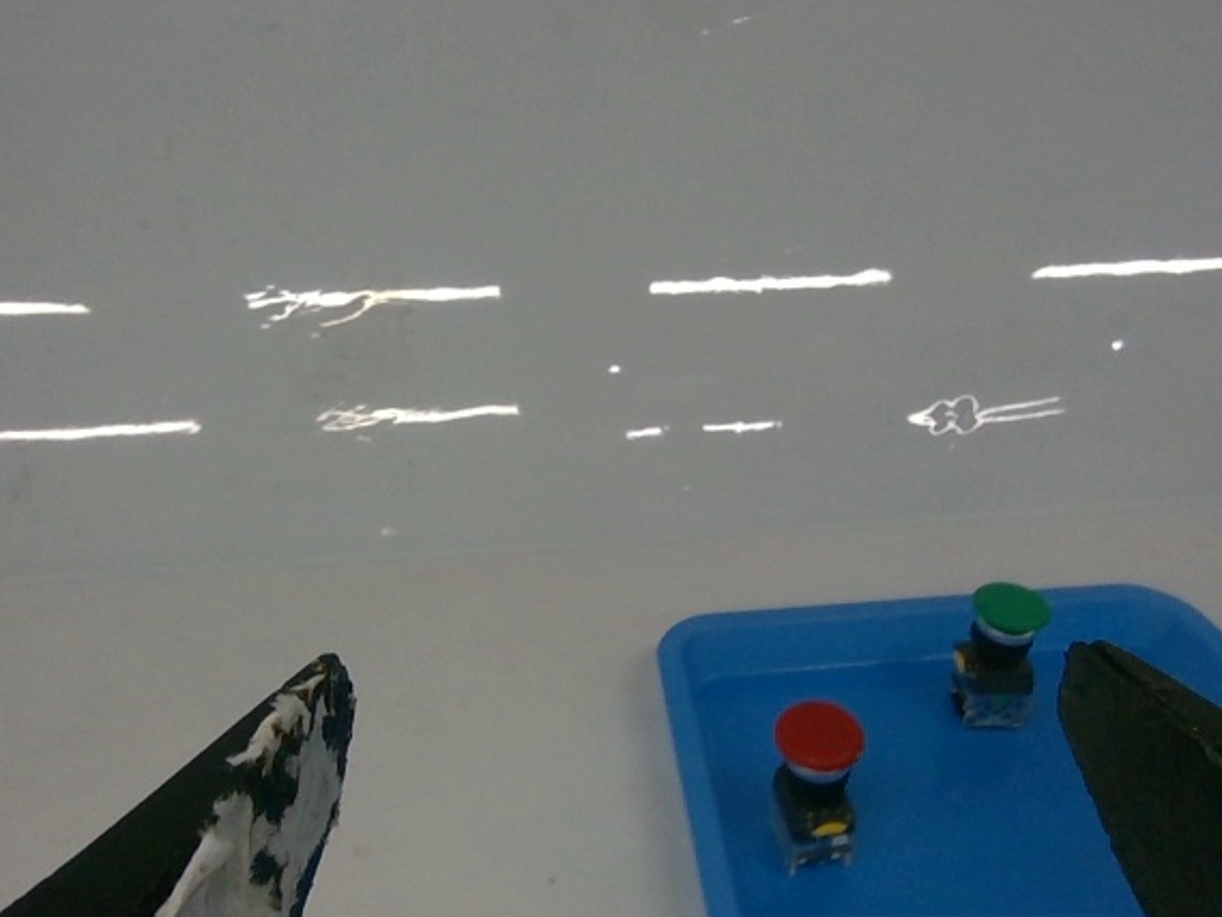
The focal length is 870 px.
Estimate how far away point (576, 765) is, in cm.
45.5
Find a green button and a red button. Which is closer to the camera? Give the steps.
Green button: pixel (1010, 606), depth ~ 44.6 cm
Red button: pixel (819, 735), depth ~ 37.0 cm
Comparison: 37.0 < 44.6
Closer to the camera: red button
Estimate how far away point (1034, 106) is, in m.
0.635
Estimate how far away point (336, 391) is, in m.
0.620
